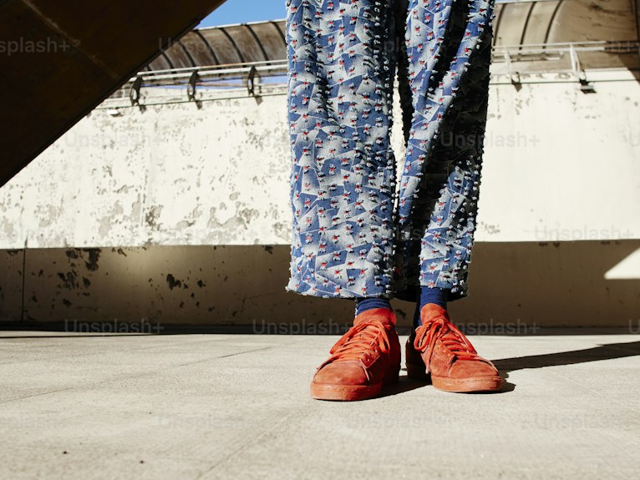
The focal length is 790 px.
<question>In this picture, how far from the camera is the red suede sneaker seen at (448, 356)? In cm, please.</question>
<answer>141.6</answer>
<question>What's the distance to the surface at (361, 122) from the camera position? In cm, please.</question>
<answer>152.8</answer>
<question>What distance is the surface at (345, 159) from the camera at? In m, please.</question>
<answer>1.525</answer>
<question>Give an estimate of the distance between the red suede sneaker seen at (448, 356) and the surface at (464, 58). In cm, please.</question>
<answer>60.9</answer>
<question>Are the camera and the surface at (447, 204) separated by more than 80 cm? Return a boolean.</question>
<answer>True</answer>
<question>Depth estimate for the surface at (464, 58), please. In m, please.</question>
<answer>1.593</answer>
